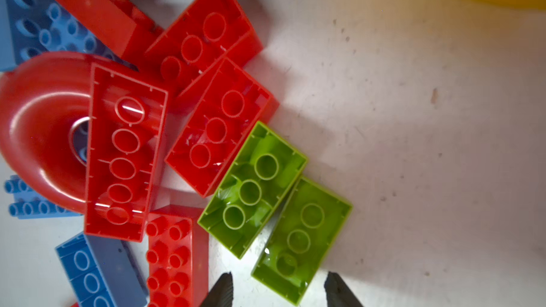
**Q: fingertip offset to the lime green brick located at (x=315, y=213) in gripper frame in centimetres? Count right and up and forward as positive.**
[1.9, 1.5, 3.2]

